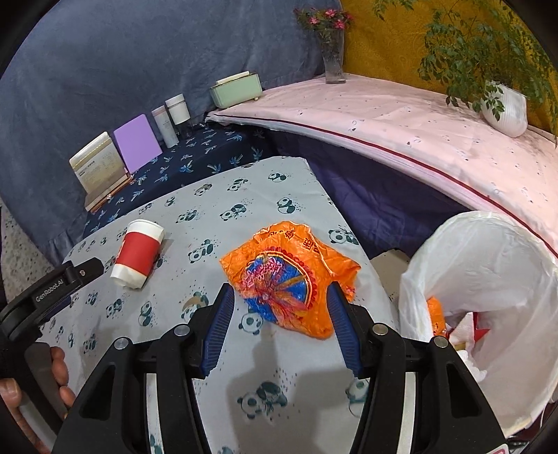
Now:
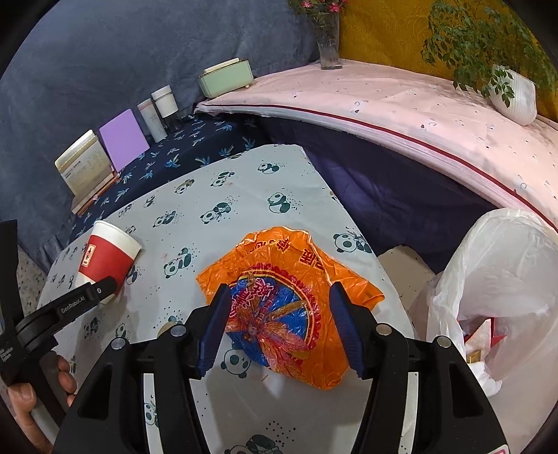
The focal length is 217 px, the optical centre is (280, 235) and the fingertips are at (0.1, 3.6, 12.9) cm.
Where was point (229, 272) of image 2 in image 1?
[247, 255]
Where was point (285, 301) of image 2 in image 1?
[290, 276]
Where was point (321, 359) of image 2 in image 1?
[316, 315]
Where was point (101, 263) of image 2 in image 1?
[136, 253]
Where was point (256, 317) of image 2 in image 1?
[268, 287]
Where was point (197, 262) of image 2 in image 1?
[218, 250]
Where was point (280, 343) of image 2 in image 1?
[286, 306]
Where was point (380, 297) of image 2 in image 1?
[357, 267]
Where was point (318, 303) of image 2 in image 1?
[315, 276]
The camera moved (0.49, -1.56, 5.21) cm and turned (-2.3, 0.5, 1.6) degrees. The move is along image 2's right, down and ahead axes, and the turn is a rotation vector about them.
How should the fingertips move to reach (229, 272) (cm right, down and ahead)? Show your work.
Match in image 1: (247, 255)
Lens distortion: small
Without the rotation = (247, 255) rotated by (2.3, -0.5, -1.6) degrees = (246, 247)
Shift in y = 247 − 272 = -25 px
Pixels from centre = 247 − 235 = 12 px
Depth = (focal length × move down − pixels from centre × move ahead) / shift = (217 × (-1.56) − 12 × 5.21) / (-25) = (-338.52 − 62.52) / (-25) = -401.04 / (-25) = 16.0 cm
Right of the camera ≈ -3.9 cm
Down from the camera ≈ 2.9 cm
From the fingertips = (right, down, depth) − fingertips = (-3.9, 2.9, 16.0) − (0.1, 3.6, 12.9) = (-4.0, -0.7, 3.1) cm
Between the fingers? no
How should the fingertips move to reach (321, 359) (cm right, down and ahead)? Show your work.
Match in image 1: (316, 315)
Lens distortion: too large to triangulate
Depth ≈ 10.6 cm
Right of the camera ≈ 2.3 cm
Down from the camera ≈ 7.0 cm
From the fingertips = (right, down, depth) − fingertips = (2.3, 7.0, 10.6) − (0.1, 3.6, 12.9) = (2.2, 3.4, -2.3) cm
Between the fingers? no
